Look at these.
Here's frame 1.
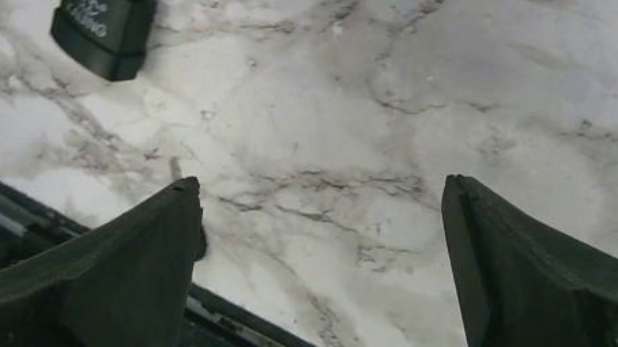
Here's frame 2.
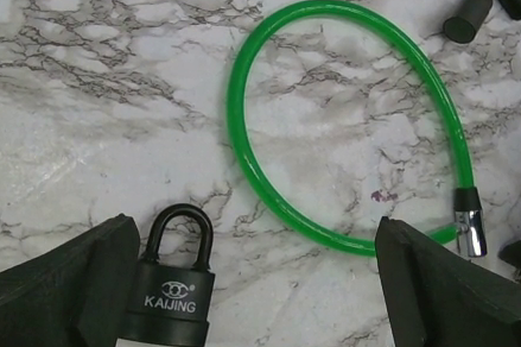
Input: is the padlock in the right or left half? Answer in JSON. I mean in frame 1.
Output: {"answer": "left"}
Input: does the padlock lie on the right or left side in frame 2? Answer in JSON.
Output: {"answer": "left"}
